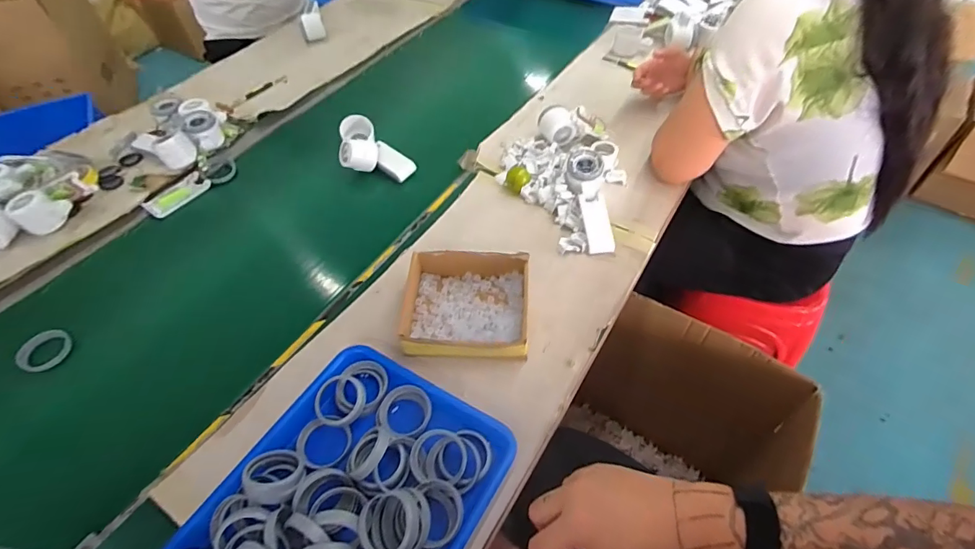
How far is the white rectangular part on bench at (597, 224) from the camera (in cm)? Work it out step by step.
Opposite edges: (599, 193), (610, 253)
True span ≈ 9.1 cm
Span in the image = sqrt((610 - 599)^2 + (253 - 193)^2) = 61 px
Focal length ≈ 470 px
Distance = focal length * true span / span in the image = 470 * 9.1 / 61 = 70.1 cm
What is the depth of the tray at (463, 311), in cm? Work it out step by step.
Opposite edges: (401, 306), (528, 306)
True span ≈ 16.4 cm
Span in the image = 528 - 401 = 127 px
Distance = focal length * true span / span in the image = 470 * 16.4 / 127 = 60.7 cm
